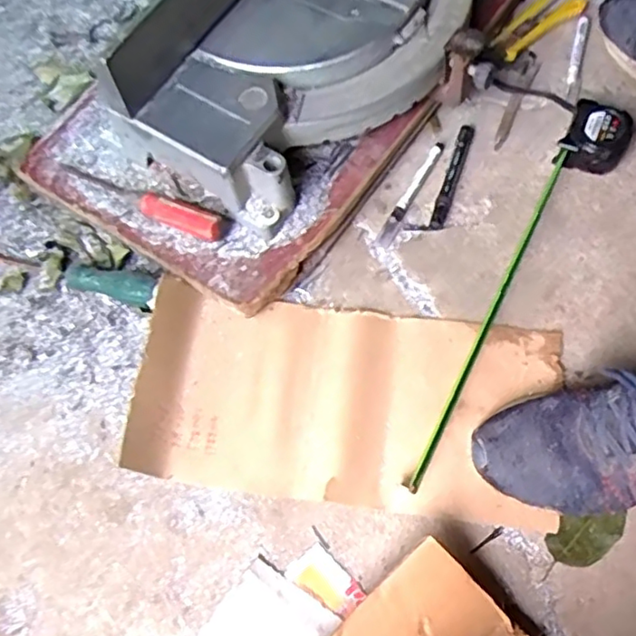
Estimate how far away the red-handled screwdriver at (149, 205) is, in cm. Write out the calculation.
Opposite edges: (61, 164), (225, 233)
Real size across the line of sight ~ 17.6 cm
Size in the image = sqrt((225 - 61)**2 + (233 - 164)**2) = 178 px
Focal length ~ 630 px
Distance from the camera = focal length * real size / size in the image = 630 * 17.6 / 178 = 62.3 cm
